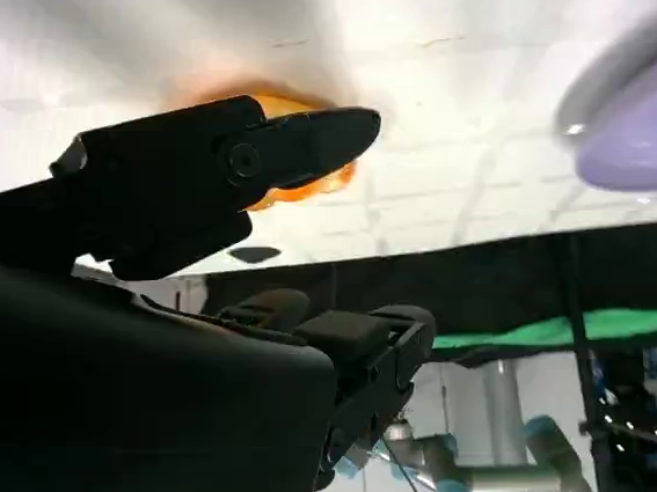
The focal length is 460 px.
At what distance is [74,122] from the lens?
0.770ft

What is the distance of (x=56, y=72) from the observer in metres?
0.197

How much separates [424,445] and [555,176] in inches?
42.21

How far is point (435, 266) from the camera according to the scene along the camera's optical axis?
2.721 ft

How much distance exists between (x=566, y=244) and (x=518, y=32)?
2.235ft

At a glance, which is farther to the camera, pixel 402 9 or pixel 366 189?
pixel 366 189

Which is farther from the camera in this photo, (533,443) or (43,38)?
(533,443)

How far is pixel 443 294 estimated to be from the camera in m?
0.823

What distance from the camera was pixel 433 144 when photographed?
27.9 cm

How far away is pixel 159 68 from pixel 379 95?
0.334 feet

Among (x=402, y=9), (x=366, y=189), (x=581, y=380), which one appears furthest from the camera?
(x=581, y=380)

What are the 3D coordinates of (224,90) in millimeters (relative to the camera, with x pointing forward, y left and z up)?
(215, 49, 73)

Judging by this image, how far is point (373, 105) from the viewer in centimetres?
23.4

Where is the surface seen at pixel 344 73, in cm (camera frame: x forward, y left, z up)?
(20.6, -0.7, 7.9)

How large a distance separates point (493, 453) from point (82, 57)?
1.760 meters

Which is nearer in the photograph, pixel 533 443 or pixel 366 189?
pixel 366 189

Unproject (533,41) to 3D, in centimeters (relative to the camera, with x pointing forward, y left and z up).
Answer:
(18.9, -8.7, 8.7)

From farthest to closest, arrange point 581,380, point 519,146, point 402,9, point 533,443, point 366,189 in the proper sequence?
point 533,443, point 581,380, point 366,189, point 519,146, point 402,9

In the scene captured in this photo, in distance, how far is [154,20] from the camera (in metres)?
0.171

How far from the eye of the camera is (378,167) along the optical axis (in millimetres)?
310

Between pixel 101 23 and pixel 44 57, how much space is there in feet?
0.116

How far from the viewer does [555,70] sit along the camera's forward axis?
209 mm

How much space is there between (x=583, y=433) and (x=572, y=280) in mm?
255
